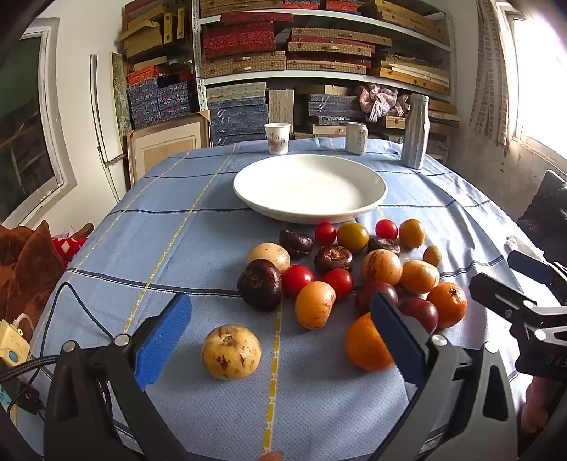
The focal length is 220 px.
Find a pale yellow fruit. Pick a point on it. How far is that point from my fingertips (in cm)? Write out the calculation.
Where the fingertips would meet: at (279, 290), depth ≈ 13.1 cm
Pale yellow fruit: at (268, 250), depth ≈ 22.1 cm
Forward = object depth - fingertip depth = 22.1 - 13.1 = 9.0 cm
Right of the fingertips ≈ -1.2 cm
Down from the fingertips ≈ -1.8 cm
Total distance = sqrt(forward^2 + right^2 + down^2) = sqrt(9.0^2 + (-1.2)^2 + (-1.8)^2) = 9.3 cm
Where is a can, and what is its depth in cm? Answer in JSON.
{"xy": [357, 132], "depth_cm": 53.4}
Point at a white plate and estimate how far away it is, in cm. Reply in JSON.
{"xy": [298, 188], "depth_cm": 38.8}
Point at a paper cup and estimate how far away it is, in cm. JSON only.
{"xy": [276, 132], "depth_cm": 53.9}
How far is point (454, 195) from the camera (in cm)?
37.6
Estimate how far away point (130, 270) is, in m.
0.237
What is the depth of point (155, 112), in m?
1.213
